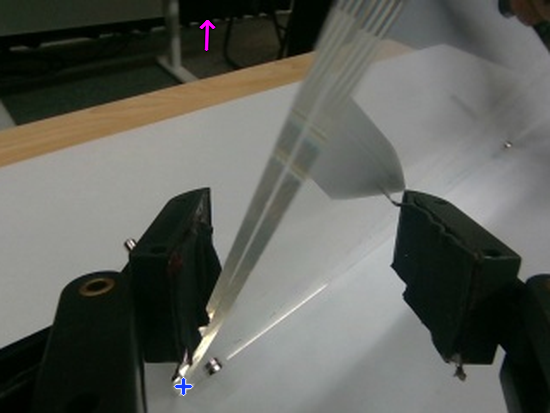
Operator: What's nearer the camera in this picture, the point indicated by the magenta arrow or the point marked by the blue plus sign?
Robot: That would be the point marked by the blue plus sign.
